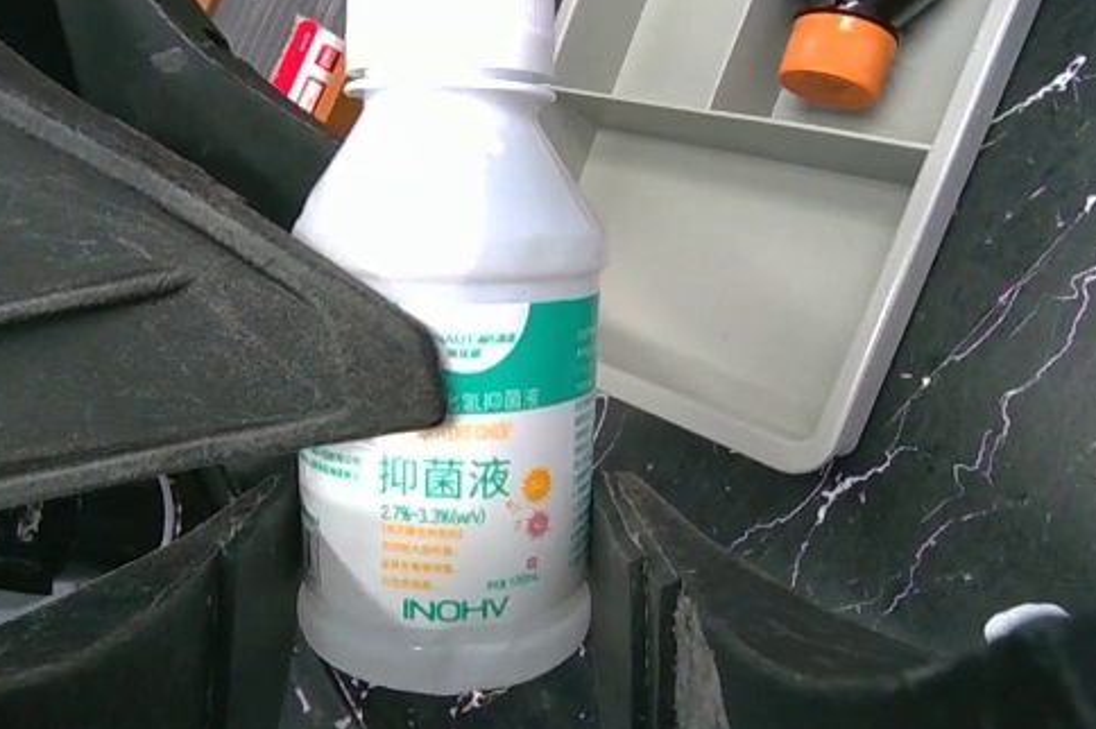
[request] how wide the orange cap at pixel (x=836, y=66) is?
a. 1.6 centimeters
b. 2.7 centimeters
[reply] b
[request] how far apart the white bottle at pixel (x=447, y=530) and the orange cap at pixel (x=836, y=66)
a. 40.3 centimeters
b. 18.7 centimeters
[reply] b
